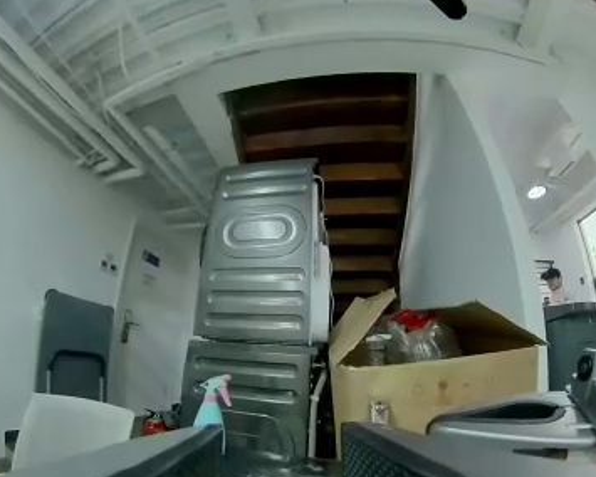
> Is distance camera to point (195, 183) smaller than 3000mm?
yes
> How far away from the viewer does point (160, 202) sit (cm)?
279.2cm
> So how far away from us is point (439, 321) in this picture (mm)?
786mm
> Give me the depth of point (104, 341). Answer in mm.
1596mm
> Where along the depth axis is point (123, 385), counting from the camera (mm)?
1808mm
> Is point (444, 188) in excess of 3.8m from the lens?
no
